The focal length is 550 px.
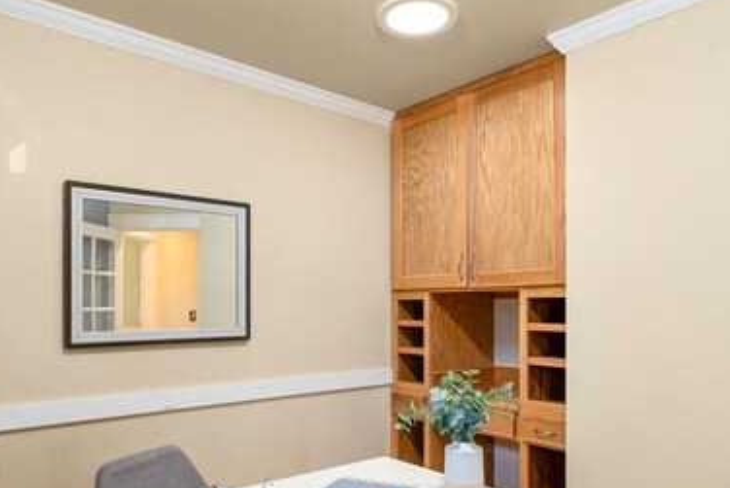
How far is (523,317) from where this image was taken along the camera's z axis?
8.56ft

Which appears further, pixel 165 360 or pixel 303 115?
pixel 303 115

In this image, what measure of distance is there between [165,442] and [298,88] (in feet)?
6.09

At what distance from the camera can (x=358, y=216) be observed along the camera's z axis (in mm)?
3201

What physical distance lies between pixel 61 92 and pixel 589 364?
2.41 meters

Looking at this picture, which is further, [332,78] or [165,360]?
[332,78]

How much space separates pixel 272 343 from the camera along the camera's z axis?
275cm

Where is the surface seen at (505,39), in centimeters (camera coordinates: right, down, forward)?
(60, -87, 250)

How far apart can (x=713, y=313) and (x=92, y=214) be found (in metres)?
2.38

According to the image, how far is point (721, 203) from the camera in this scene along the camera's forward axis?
1990 millimetres

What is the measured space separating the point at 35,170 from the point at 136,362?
2.79 feet

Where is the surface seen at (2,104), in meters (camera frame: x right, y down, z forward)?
(-1.35, -0.51, 2.08)

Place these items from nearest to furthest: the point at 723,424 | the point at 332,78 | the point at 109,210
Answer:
the point at 723,424 → the point at 109,210 → the point at 332,78

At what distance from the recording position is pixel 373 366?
318cm

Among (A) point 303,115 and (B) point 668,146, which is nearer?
(B) point 668,146

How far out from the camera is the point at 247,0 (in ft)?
7.15

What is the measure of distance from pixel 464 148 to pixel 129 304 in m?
1.81

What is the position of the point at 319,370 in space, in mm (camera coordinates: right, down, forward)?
(-249, 688, 2918)

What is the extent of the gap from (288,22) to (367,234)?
1280 millimetres

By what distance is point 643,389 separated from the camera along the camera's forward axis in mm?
2114

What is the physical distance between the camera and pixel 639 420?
2110 mm

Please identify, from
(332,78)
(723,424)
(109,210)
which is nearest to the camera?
(723,424)

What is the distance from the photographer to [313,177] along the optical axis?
3.01 m
